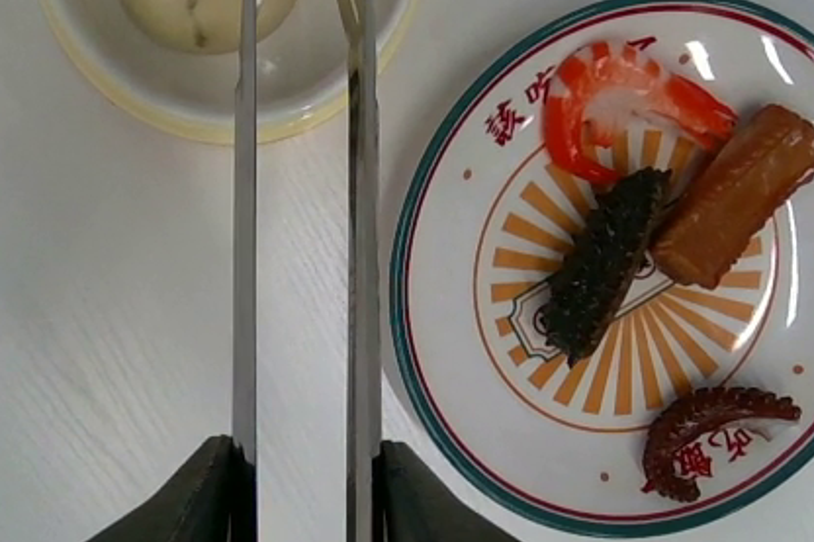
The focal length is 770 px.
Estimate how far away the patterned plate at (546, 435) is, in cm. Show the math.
Real size: about 19.9 cm
Edges: (524, 513), (774, 14)
Size in the image = sqrt((774 - 524)^2 + (513 - 14)^2) = 558 px
Depth = focal length * real size / size in the image = 770 * 19.9 / 558 = 27.5 cm
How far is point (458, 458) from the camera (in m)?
0.29
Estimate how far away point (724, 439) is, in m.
0.31
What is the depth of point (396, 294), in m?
0.27
